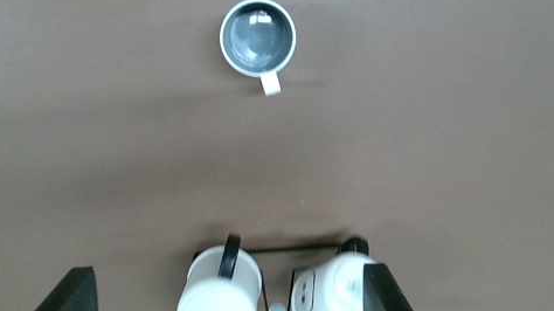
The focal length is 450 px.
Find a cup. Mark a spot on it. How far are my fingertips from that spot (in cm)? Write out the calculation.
Where the fingertips would meet: at (230, 272), depth ≈ 16.4 cm
Cup: at (216, 310), depth ≈ 48.5 cm
Forward = object depth - fingertip depth = 48.5 - 16.4 = 32.1 cm
Right of the fingertips ≈ -3.6 cm
Down from the fingertips ≈ 15.8 cm
Straight-line distance = √(forward² + right² + down²) = √(32.1² + (-3.6)² + 15.8²) = 36.0 cm
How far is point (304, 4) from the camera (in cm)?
57.1
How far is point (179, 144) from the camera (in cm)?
60.8
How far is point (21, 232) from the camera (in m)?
0.636
